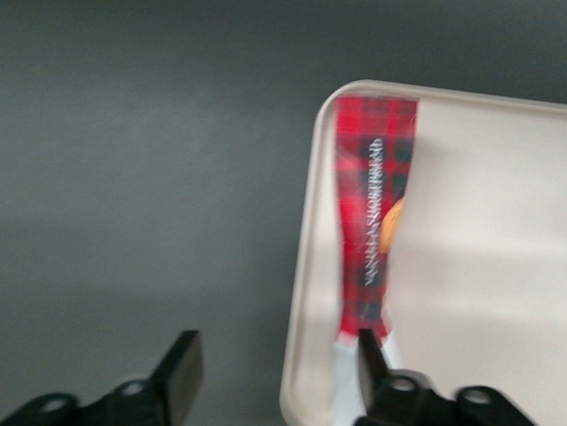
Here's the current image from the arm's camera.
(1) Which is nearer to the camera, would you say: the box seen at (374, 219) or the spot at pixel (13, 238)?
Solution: the box seen at (374, 219)
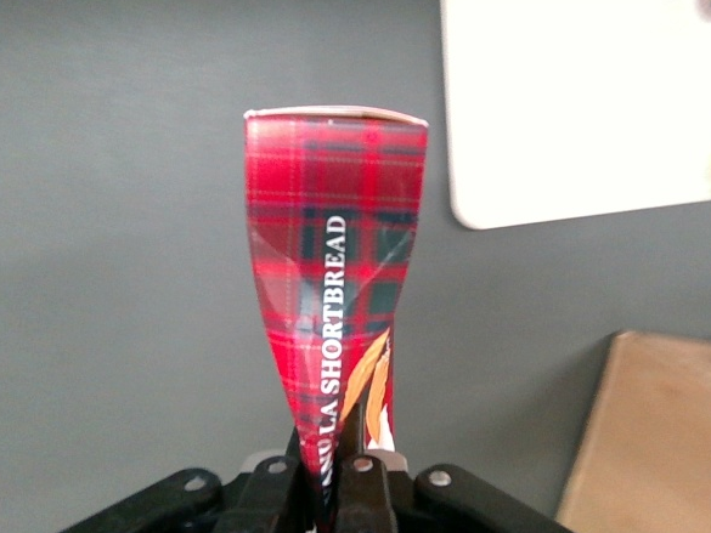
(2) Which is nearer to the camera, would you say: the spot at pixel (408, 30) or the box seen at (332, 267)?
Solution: the box seen at (332, 267)
